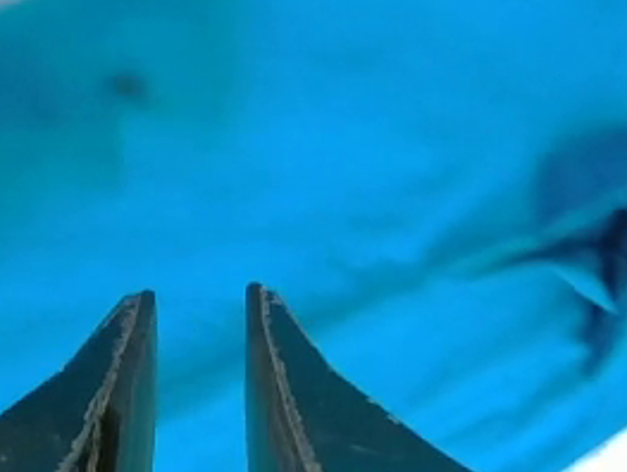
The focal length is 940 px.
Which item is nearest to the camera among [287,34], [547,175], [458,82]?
[287,34]

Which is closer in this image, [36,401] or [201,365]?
[36,401]

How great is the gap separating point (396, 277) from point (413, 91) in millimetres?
51

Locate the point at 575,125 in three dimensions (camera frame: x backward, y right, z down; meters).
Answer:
(-0.240, 0.065, -0.028)

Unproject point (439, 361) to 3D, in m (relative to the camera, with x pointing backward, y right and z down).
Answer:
(-0.264, 0.034, 0.034)

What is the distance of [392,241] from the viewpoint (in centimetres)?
22.4

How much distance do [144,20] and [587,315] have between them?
190 mm

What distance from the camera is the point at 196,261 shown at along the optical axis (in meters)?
0.19

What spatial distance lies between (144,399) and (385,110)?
0.12m

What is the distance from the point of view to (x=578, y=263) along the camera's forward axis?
265mm

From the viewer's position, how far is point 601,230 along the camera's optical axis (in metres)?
0.27

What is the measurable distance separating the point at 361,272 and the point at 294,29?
7.1 cm

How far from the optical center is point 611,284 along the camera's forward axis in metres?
0.28

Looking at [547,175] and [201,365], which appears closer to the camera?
[201,365]

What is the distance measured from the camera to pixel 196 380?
21.3 cm

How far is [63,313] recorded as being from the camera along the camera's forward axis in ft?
0.60

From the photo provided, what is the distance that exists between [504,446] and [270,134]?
0.17 metres

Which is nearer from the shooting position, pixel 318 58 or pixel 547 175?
pixel 318 58

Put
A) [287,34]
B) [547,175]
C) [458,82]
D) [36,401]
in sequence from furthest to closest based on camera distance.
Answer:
1. [547,175]
2. [458,82]
3. [287,34]
4. [36,401]

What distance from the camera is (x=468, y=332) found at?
265 mm

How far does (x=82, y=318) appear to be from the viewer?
0.19 metres

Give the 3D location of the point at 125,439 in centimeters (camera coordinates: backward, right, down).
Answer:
(-8.8, -1.8, 1.9)

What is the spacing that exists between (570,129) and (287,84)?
9.1 centimetres
